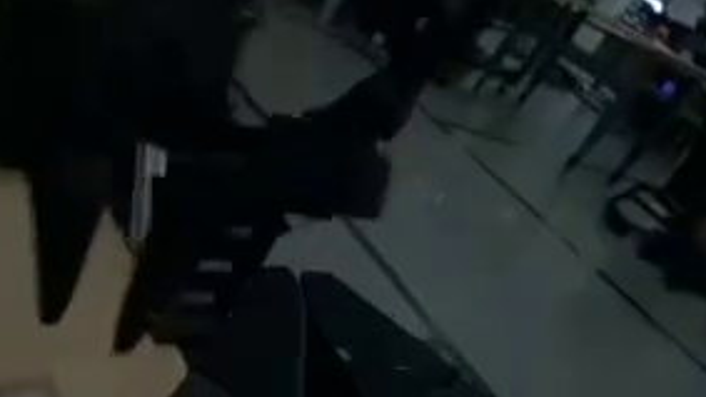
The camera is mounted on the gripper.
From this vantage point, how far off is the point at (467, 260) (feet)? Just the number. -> 11.5
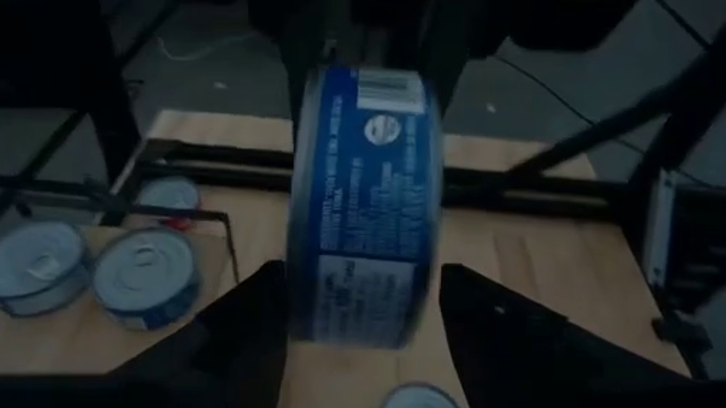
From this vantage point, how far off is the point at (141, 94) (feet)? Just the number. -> 8.0
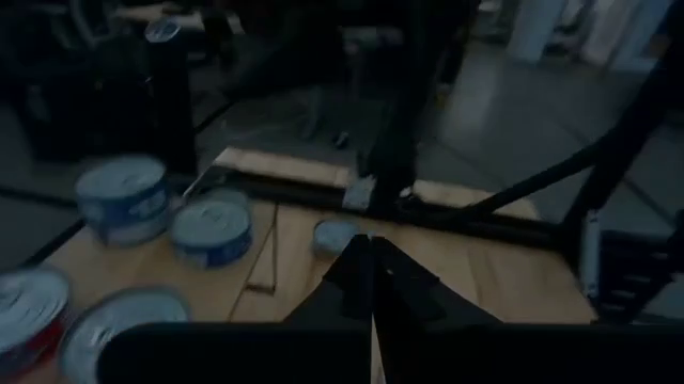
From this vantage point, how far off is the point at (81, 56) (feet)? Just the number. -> 8.7
